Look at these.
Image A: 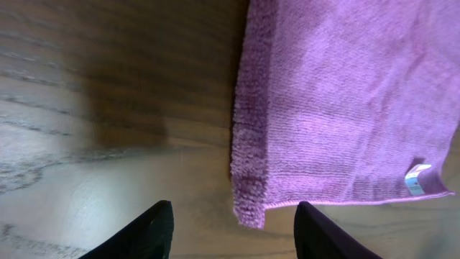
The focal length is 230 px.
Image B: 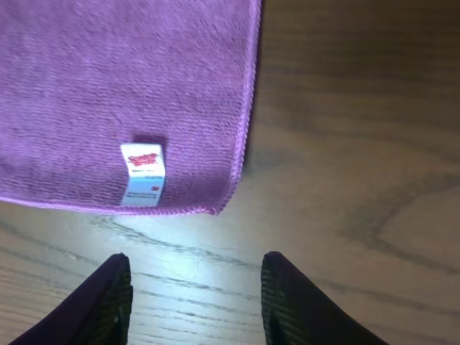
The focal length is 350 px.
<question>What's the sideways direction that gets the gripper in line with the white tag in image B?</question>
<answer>left</answer>
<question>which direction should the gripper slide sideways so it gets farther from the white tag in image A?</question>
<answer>left</answer>
